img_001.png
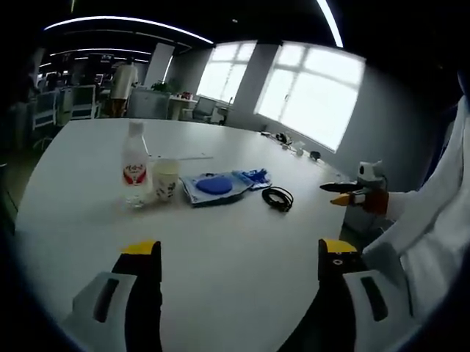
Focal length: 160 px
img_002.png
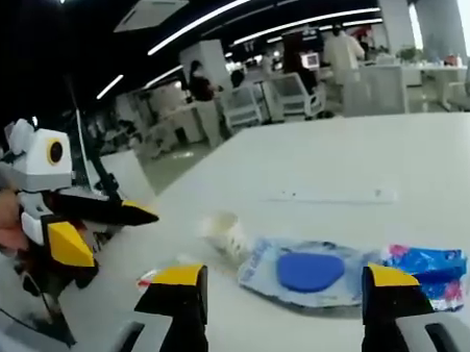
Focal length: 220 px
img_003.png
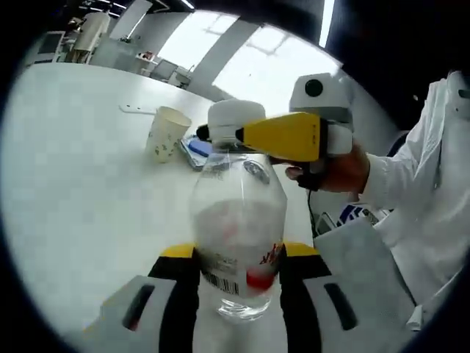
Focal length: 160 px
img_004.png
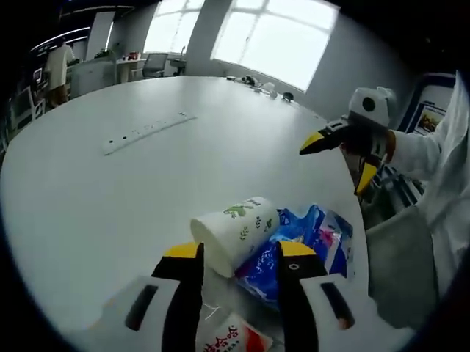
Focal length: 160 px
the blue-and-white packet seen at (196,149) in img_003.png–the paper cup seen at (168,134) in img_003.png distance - 13 cm
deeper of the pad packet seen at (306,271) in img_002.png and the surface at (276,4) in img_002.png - the surface at (276,4) in img_002.png
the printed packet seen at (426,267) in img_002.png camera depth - 19 cm
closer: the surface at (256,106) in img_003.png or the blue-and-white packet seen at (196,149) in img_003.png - the surface at (256,106) in img_003.png
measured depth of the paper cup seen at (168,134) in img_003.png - 21 cm
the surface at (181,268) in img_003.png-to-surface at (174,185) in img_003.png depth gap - 15 cm
